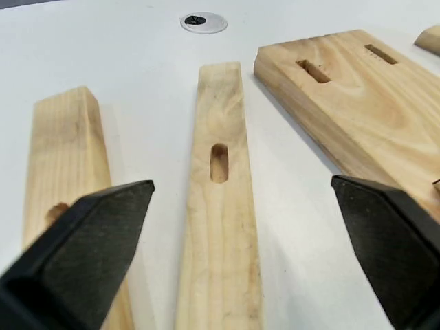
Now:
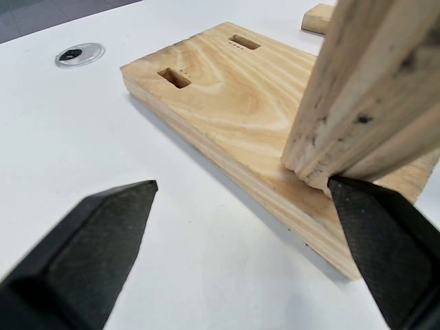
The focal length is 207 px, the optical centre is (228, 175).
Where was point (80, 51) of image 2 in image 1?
[203, 20]
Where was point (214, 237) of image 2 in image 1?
hidden
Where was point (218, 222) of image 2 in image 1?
hidden
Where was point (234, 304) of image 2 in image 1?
hidden
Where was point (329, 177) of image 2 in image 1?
out of view
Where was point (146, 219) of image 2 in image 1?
on the gripper
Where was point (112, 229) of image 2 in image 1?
on the gripper
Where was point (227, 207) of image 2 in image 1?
hidden
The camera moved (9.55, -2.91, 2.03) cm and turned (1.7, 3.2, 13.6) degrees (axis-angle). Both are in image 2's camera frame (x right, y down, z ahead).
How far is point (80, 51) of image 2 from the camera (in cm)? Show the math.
In image 1: (203, 20)
Lens distortion: small
With the camera's turn undone = (203, 20) rotated by (-1.7, -3.2, -13.6) degrees = (157, 39)
Parallax in x = 157 - 80 = 77 px
Pixels from centre = 157 - 228 = -71 px
Depth = (focal length × move right - pixels from centre × move ahead) / parallax = (207 × 9.55 - (-71) × 2.03) / 77 = (1976.85 - (-144.13)) / 77 = 2120.98 / 77 = 27.5 cm
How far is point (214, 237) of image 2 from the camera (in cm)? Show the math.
In image 1: hidden, so can't triangulate
Depth ≈ 14.3 cm
